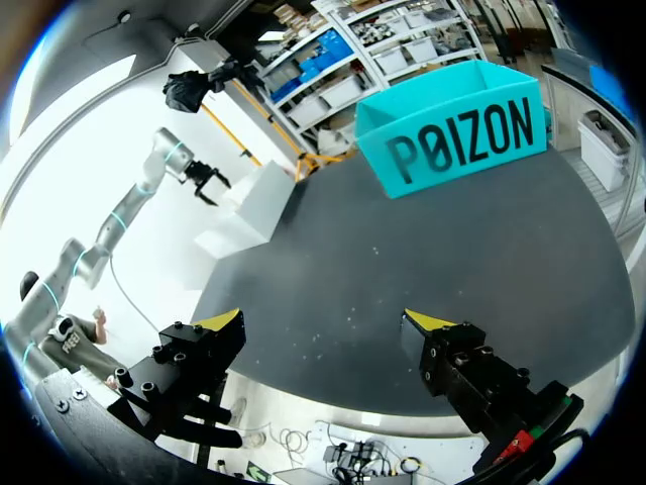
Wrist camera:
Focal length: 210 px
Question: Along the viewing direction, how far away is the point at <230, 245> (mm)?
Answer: 708

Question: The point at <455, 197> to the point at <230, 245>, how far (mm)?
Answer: 691

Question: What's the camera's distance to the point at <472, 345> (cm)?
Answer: 6.4

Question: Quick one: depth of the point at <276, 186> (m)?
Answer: 0.727

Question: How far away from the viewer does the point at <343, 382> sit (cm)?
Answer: 25.8

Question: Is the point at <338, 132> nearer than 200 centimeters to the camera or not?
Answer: no

